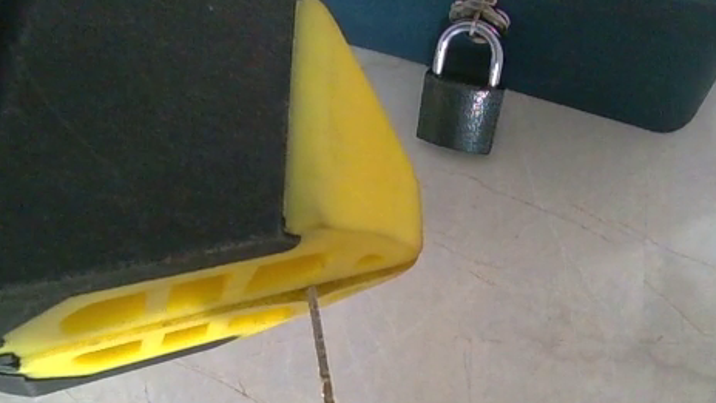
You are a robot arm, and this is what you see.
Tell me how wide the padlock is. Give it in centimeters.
Maybe 3.1 cm.
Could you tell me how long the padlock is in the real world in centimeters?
Estimated 5.0 cm.
